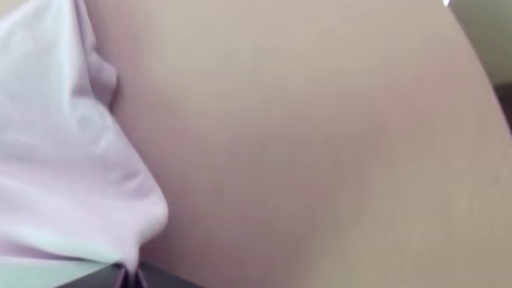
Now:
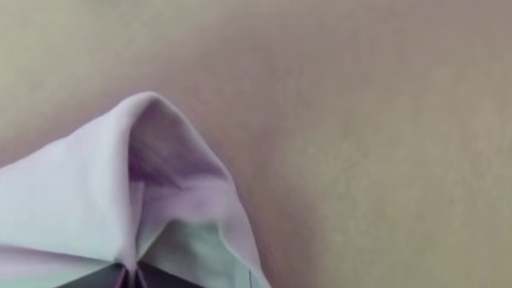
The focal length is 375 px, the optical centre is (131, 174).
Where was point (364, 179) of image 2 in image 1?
[236, 11]
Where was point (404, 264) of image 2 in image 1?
[264, 45]
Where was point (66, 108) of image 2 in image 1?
out of view
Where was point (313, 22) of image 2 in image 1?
out of view
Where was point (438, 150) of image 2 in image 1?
out of view
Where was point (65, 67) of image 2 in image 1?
out of view
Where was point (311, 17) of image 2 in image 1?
out of view
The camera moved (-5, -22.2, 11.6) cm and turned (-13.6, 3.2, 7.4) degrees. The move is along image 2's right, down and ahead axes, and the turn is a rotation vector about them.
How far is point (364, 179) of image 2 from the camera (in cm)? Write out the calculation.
Same point in image 1: (236, 11)
Lens distortion: too large to triangulate
Estimated depth ≈ 14.3 cm
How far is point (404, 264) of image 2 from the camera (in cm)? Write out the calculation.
Same point in image 1: (264, 45)
Lens distortion: too large to triangulate
Estimated depth ≈ 13.4 cm
